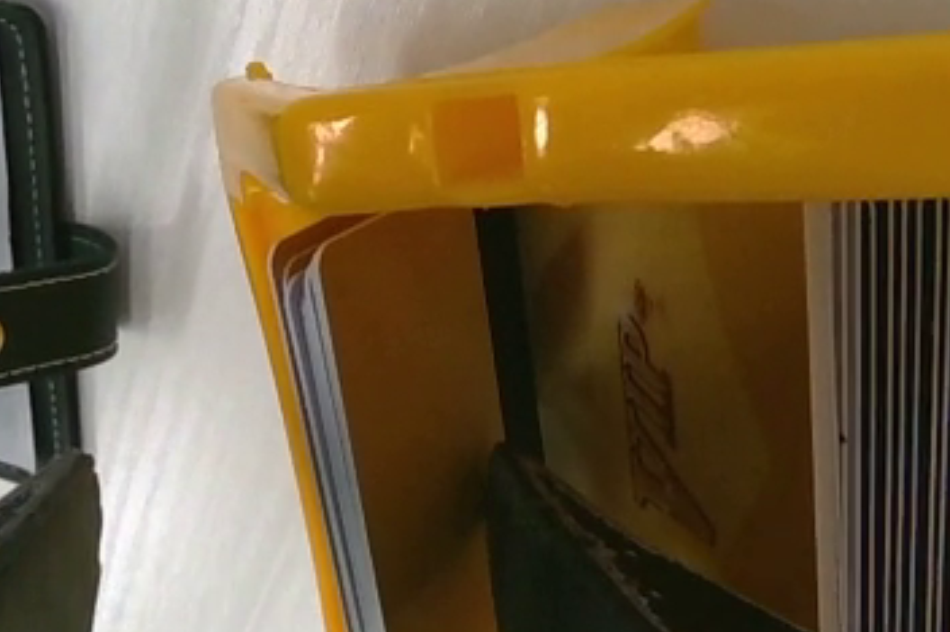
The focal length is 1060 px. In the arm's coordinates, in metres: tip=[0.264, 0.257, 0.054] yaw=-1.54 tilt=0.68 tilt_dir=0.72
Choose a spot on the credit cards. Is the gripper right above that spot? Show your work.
Credit cards: pixel (403, 541)
Going straight down, the gripper lands at: (406, 370)
Offset right in the image ≈ 0.024 m
Offset up in the image ≈ 0.006 m, after correcting for the viewing angle (in raw pixels, the point is below the landing spot)
Image right, in the arm's axes = (cos(yaw), sin(yaw)) = (cos(-1.54), sin(-1.54)) = (0.031, -1.000)
Image up, in the arm's axes = (-sin(yaw), cos(yaw)) = (1.000, 0.031)
Move = offset right · image right + offset up · image up = 0.024 · (0.031, -1.000) + 0.006 · (1.000, 0.031) = (0.007, -0.024) m
Goal = tip + move = (0.264, 0.257) + (0.007, -0.024) = (0.271, 0.233) m
Distance to move = √(0.007² + (-0.024)²) = 0.025 m
Lined up (within 0.02 m)? 0.025 ≥ 0.02, so no
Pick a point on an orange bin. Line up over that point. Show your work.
Orange bin: pixel (724, 106)
Going straight down, the gripper lands at: (406, 370)
Offset right in the image ≈ 0.054 m
Offset up in the image ≈ 0.061 m
Image right, in the arm's axes = (cos(yaw), sin(yaw)) = (cos(-1.54), sin(-1.54)) = (0.031, -1.000)
Image up, in the arm's axes = (-sin(yaw), cos(yaw)) = (1.000, 0.031)
Move = offset right · image right + offset up · image up = 0.054 · (0.031, -1.000) + 0.061 · (1.000, 0.031) = (0.063, -0.052) m
Goal = tip + move = (0.264, 0.257) + (0.063, -0.052) = (0.327, 0.205) m
Distance to move = √(0.063² + (-0.052)²) = 0.082 m
Lined up before the move (within 0.02 m)? 0.082 ≥ 0.02, so no
